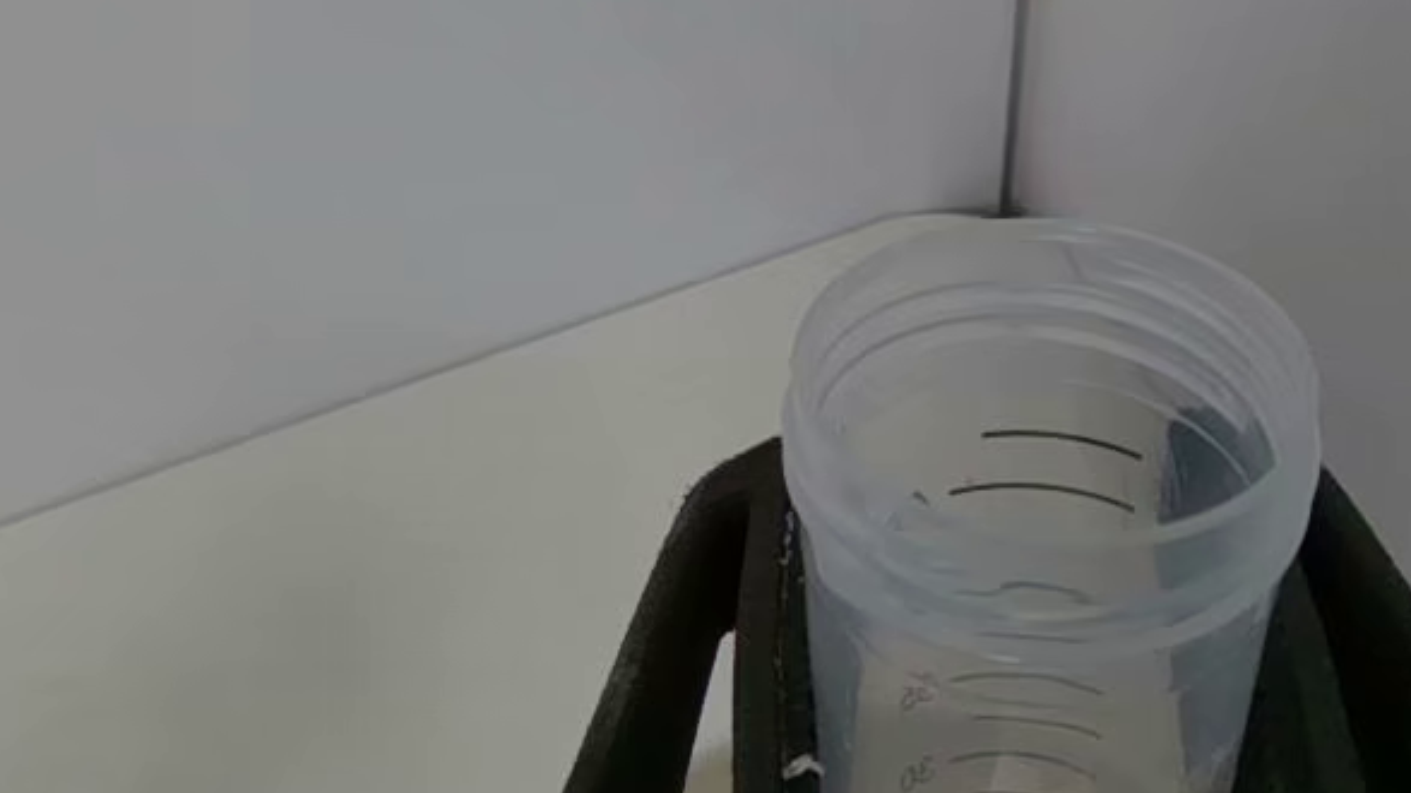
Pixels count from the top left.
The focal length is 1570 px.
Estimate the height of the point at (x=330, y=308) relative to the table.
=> Its height is 0.9 inches.
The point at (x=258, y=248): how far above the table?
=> Its height is 1.6 inches.
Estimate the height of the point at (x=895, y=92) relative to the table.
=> Its height is 1.2 inches.
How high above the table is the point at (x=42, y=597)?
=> Its height is 0.0 inches.
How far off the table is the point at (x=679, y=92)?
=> It's 1.8 inches up.
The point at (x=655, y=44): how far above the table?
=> Its height is 2.2 inches.
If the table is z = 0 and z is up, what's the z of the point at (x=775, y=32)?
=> It's 2.0 inches up.
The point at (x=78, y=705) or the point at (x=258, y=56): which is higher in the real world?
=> It's the point at (x=258, y=56).
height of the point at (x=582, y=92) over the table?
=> It's 2.0 inches up.
